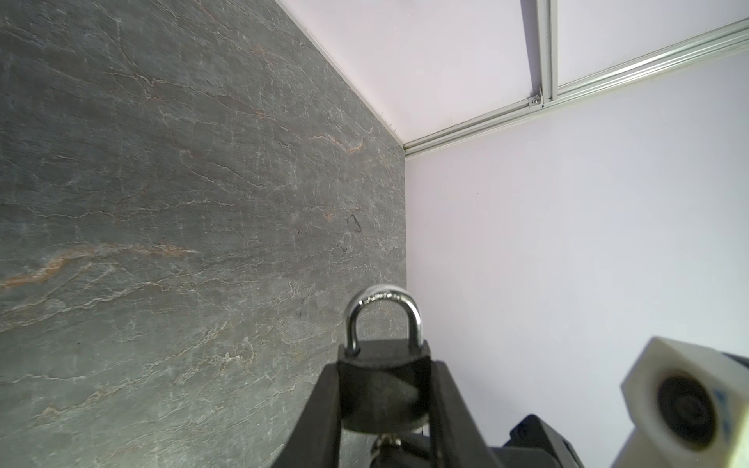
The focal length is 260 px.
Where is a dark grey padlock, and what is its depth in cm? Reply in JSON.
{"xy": [383, 367], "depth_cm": 8.4}
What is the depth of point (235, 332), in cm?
30.5
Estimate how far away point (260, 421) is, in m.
0.316
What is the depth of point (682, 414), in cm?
8.6
